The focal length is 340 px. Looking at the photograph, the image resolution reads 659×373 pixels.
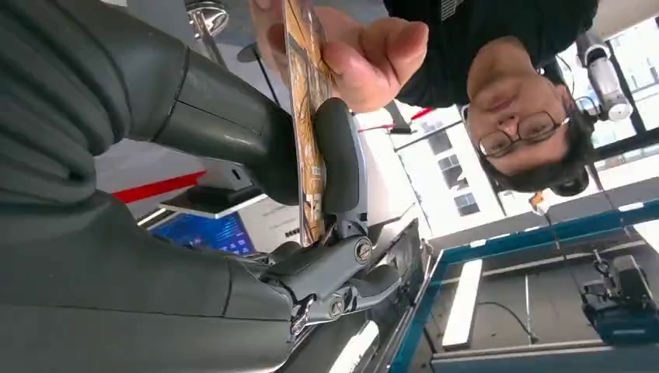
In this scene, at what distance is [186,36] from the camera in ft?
4.532

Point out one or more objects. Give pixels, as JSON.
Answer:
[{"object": "card", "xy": [310, 140]}]

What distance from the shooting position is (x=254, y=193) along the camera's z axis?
1.291m

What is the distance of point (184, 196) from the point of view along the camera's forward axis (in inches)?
51.99

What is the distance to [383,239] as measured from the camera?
5800 millimetres
